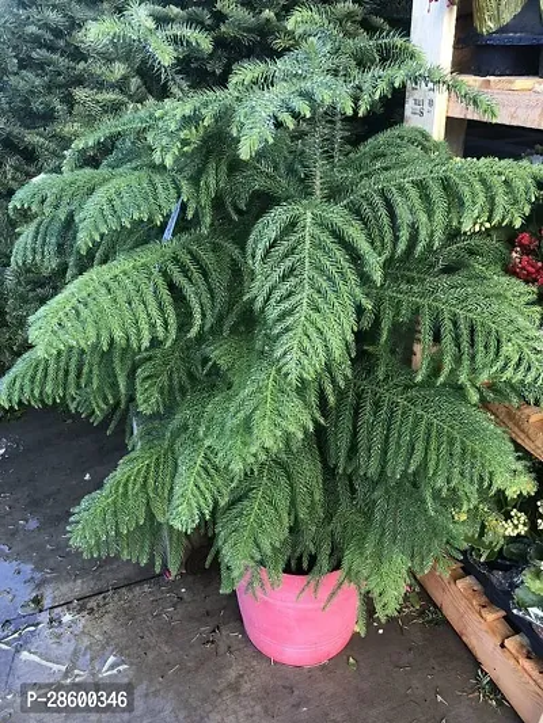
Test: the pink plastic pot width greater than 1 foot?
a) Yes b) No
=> b
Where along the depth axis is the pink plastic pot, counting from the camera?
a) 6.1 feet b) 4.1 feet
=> a
